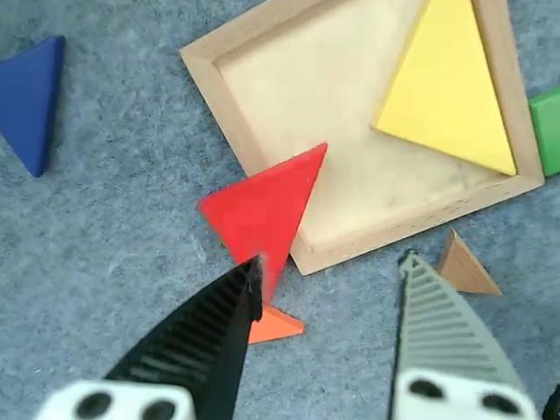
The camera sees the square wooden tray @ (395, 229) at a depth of 196 mm.
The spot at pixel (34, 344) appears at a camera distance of 243 mm.
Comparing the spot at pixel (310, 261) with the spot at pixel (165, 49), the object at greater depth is the spot at pixel (310, 261).
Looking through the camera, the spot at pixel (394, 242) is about 207 mm away.
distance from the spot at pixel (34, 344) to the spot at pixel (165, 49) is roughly 194 mm
